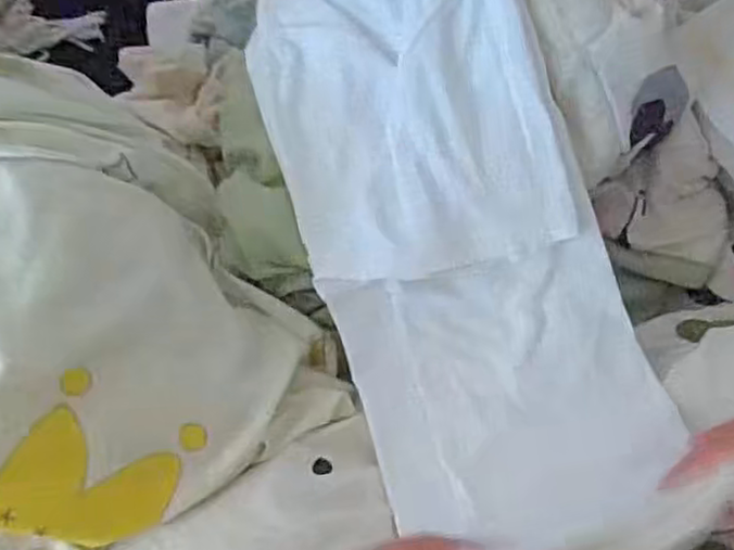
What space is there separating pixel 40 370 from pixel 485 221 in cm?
26.8

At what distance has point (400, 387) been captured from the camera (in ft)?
1.59

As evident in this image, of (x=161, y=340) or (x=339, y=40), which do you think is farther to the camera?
(x=339, y=40)

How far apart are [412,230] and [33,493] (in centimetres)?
25.6

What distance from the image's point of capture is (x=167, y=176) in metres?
0.55

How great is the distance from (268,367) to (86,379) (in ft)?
0.34

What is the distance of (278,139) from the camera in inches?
20.98

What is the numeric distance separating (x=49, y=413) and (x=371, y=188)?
0.23 meters

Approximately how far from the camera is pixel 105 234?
0.48 metres

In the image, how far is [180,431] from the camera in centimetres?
44.2

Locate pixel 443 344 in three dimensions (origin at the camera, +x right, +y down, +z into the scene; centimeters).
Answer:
(5.2, 4.7, 48.9)

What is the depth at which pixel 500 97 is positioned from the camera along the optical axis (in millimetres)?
484

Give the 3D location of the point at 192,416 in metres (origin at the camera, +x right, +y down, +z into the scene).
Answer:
(-0.097, 0.083, 0.448)

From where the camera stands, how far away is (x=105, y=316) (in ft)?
1.50

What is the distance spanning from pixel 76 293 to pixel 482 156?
25.3 cm

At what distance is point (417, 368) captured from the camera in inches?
19.24

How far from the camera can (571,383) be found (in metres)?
0.47

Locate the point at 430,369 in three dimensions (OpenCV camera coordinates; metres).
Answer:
(0.043, 0.063, 0.486)

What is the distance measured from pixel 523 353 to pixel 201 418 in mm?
202
